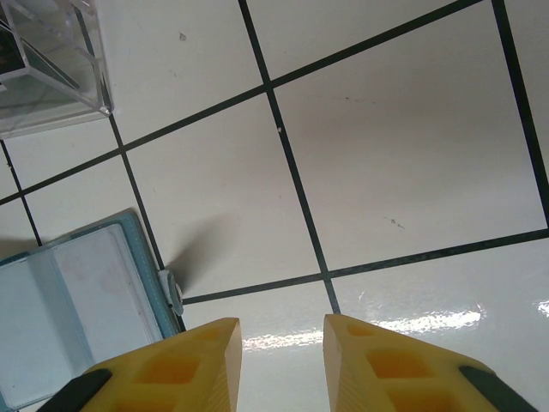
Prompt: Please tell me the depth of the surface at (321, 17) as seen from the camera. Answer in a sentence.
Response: The surface at (321, 17) lies at roughly 0.154 metres from the camera.

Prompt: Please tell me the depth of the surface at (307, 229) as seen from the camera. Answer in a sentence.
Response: The surface at (307, 229) lies at roughly 0.175 metres from the camera.

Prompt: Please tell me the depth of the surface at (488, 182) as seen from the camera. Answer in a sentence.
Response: The surface at (488, 182) lies at roughly 0.144 metres from the camera.

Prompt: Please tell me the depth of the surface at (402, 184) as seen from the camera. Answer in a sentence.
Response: The surface at (402, 184) lies at roughly 0.155 metres from the camera.

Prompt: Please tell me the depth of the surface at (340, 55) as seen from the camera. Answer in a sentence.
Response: The surface at (340, 55) lies at roughly 0.155 metres from the camera.

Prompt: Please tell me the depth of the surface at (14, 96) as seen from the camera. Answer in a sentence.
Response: The surface at (14, 96) lies at roughly 0.210 metres from the camera.

